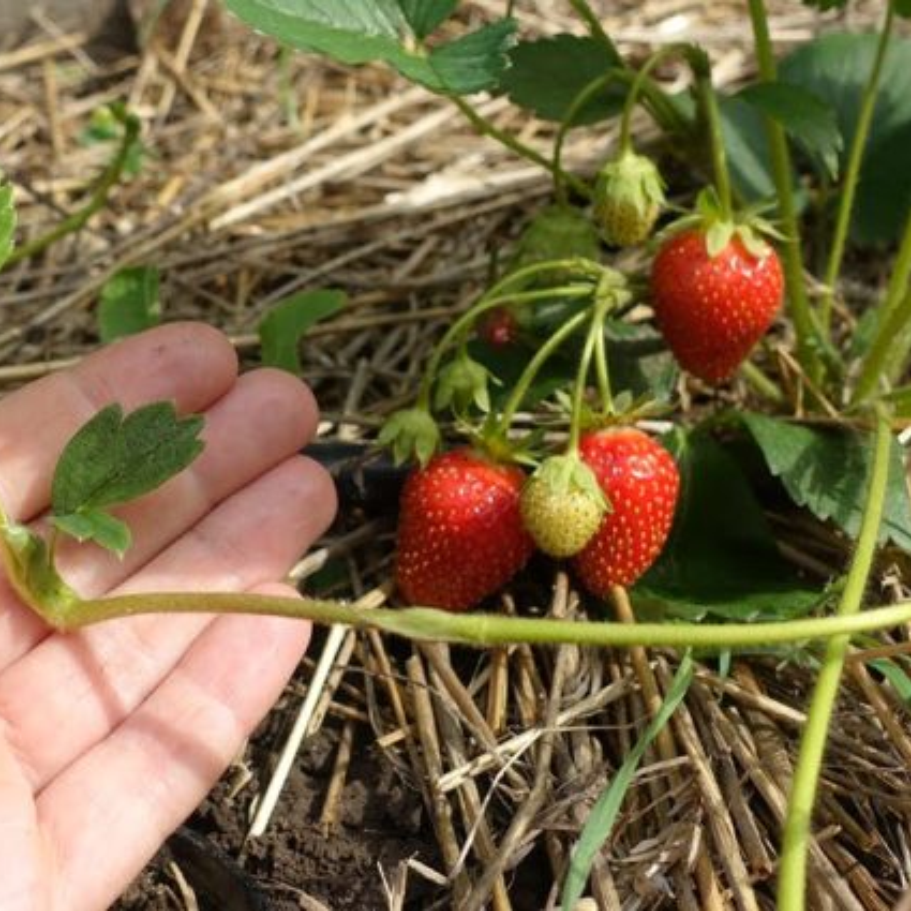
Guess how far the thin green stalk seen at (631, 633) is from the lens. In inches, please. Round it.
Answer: around 16 inches
